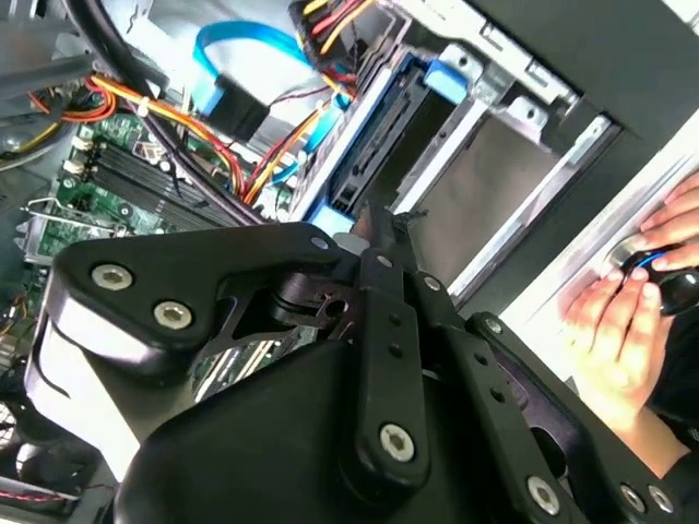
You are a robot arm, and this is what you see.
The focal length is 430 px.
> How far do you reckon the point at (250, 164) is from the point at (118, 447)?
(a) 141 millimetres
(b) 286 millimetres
b
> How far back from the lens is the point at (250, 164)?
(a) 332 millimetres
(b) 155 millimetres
a
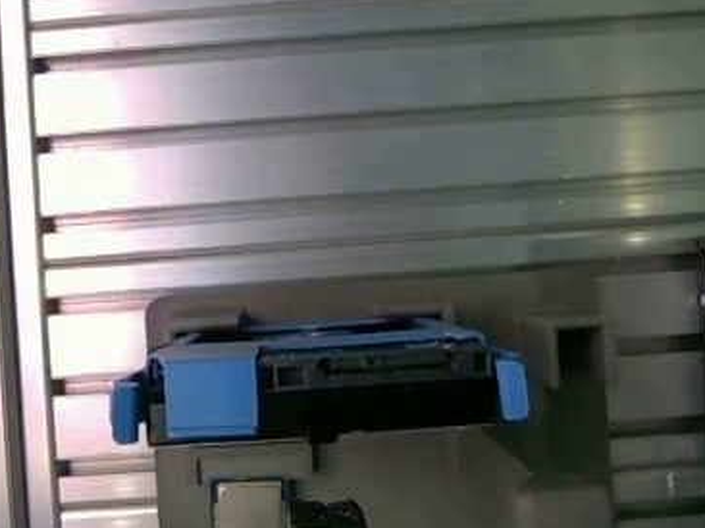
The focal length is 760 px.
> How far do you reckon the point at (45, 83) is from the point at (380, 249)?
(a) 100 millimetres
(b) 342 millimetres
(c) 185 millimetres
c
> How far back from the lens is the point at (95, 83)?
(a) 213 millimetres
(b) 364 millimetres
b
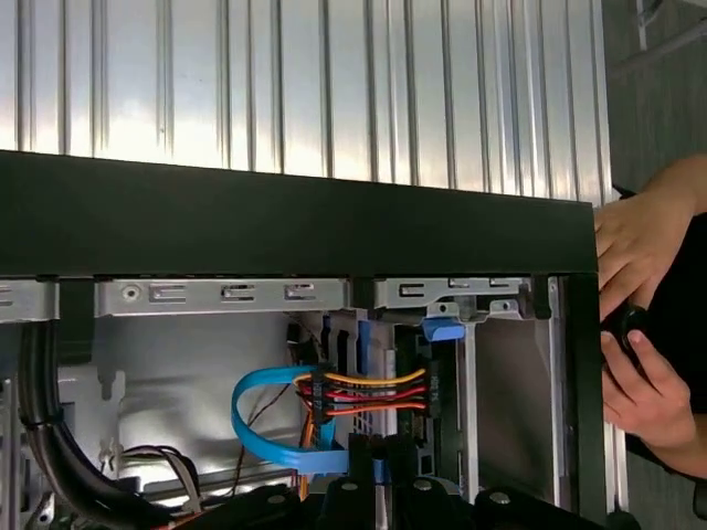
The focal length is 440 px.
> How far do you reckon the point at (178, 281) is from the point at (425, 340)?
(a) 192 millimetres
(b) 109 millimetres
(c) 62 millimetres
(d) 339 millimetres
b
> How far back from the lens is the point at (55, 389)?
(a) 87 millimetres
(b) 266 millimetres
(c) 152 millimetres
c
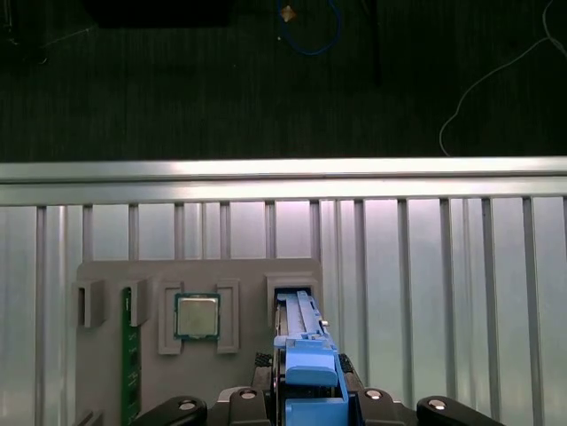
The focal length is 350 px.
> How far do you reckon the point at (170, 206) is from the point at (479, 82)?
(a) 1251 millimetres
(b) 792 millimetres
a
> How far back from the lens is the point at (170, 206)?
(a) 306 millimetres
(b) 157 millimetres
a
